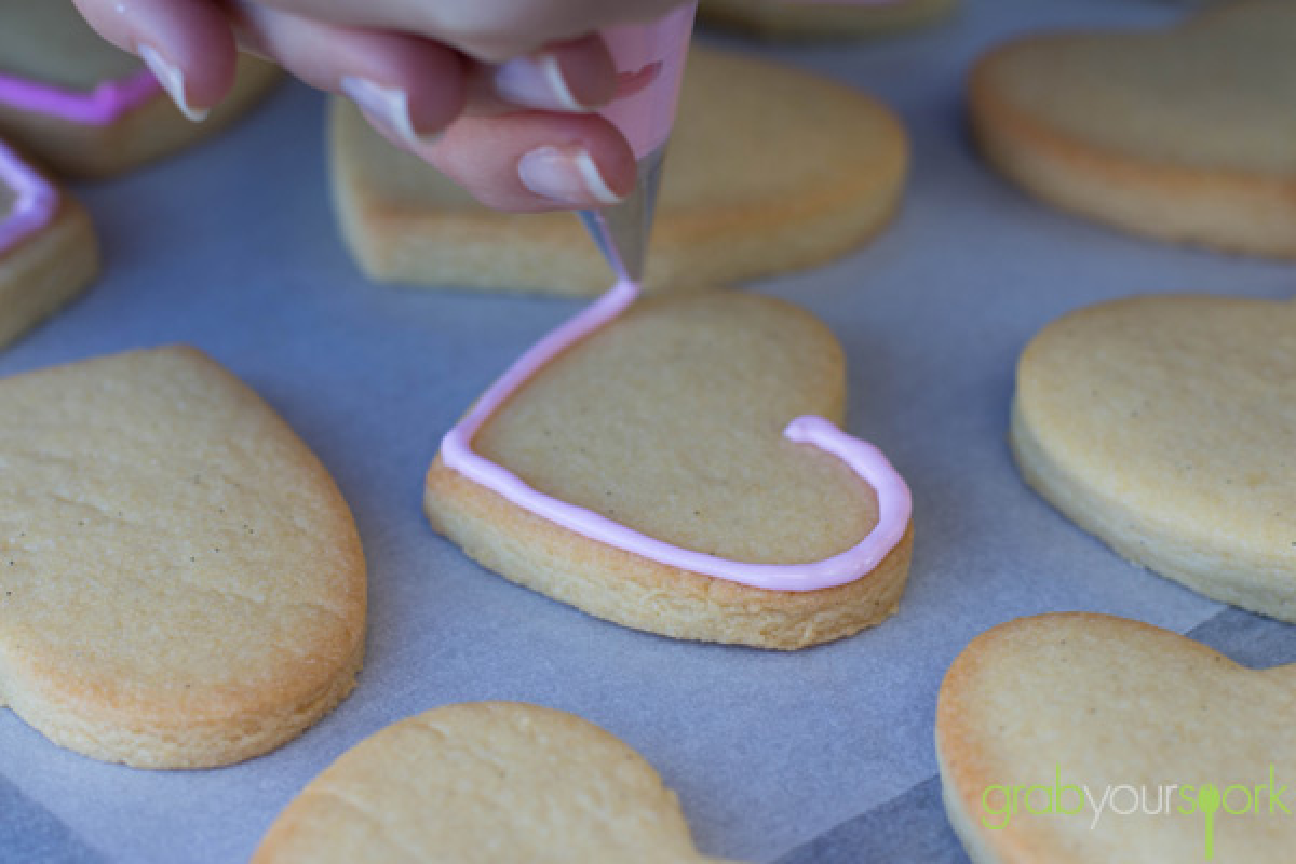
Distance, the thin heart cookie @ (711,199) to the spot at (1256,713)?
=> about 101 mm
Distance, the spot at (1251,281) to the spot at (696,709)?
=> about 107 mm
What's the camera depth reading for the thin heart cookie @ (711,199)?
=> about 283 mm
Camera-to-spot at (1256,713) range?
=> about 213 mm
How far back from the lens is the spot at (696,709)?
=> about 222 mm
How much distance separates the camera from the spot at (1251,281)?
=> about 288 mm
